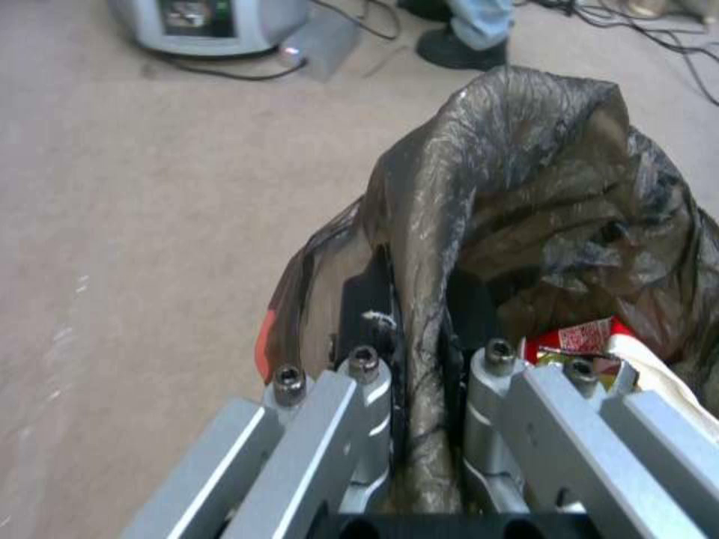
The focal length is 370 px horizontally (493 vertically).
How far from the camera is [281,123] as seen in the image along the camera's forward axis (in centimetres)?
85.0

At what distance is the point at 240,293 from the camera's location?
23.29 inches

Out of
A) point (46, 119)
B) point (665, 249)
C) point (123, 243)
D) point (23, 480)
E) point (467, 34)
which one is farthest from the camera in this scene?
point (467, 34)

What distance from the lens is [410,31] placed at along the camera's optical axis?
1.19m

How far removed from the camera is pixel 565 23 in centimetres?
135.4

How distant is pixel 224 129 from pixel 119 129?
0.715 ft

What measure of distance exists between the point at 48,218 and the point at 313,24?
0.75 m

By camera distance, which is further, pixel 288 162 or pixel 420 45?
pixel 420 45

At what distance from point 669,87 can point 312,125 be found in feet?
3.77

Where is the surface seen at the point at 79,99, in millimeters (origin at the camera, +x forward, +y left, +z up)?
(822, 636, 296)

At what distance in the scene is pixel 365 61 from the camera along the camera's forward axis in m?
1.05

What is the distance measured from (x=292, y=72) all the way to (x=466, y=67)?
510mm

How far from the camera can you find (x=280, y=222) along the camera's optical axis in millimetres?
684

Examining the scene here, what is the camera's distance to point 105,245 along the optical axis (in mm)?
616

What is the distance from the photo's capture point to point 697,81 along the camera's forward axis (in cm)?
119.4

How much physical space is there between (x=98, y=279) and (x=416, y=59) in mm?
914

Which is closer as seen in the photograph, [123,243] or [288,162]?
[123,243]

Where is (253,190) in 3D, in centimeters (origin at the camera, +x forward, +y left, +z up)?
(72.4, 20.9, 12.1)

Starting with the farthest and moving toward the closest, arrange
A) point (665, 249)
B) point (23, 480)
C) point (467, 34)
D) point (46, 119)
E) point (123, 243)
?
1. point (467, 34)
2. point (46, 119)
3. point (123, 243)
4. point (23, 480)
5. point (665, 249)

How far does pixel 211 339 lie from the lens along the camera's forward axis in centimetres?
54.5

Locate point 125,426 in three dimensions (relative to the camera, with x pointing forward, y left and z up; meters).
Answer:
(0.467, 0.302, -0.150)

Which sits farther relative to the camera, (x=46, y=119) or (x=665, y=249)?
(x=46, y=119)

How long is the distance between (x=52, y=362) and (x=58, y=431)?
0.09m
